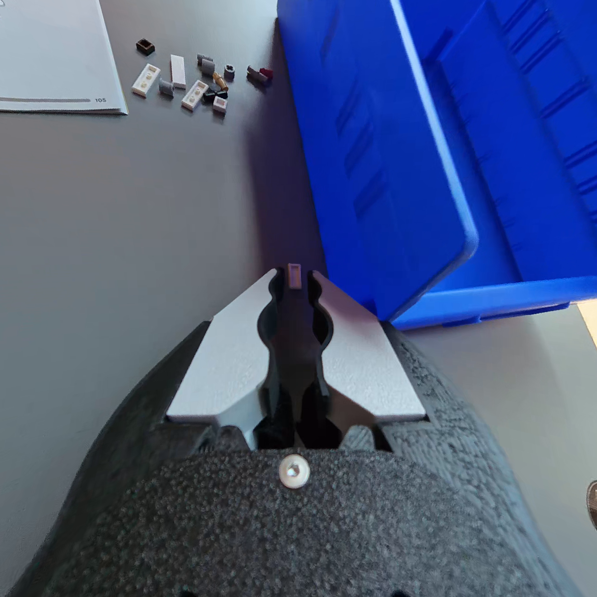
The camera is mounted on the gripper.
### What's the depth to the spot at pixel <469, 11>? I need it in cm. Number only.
23.7

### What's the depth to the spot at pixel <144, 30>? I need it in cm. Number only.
17.0

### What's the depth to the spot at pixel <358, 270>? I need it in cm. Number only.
11.9

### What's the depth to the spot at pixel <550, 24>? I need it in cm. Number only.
19.4

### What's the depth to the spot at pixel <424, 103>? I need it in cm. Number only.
7.2

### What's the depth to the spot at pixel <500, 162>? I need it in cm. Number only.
23.0

